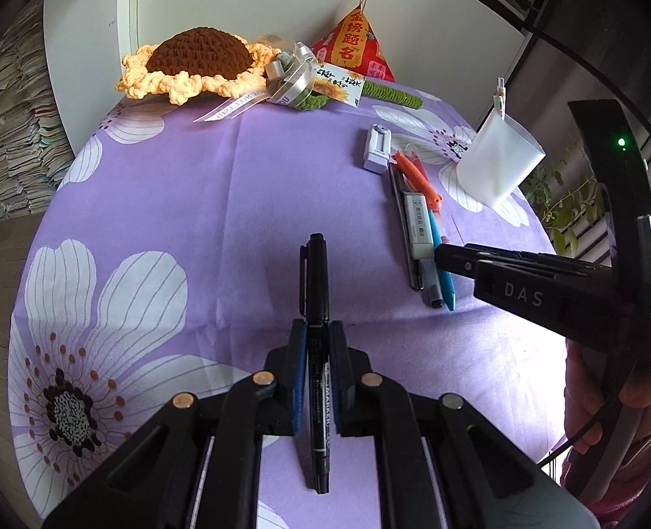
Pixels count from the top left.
**Depth reading at the spot at x=402, y=340?**
0.152 m

**Straight-line distance, the spot at x=402, y=340 to the spot at x=147, y=102?**
0.372 m

**Give me the range from the camera to the black marker at x=315, y=278.**
0.131 m

**How far is the spot at x=319, y=244 from me, looking through this camera?**
0.139 m

**What's the depth of the spot at x=485, y=78 in this frame?**
0.547 m

**What is the distance between the camera and the spot at x=518, y=298?**
0.082 m

**How far does the camera sit from the spot at x=291, y=405?**
0.072 m

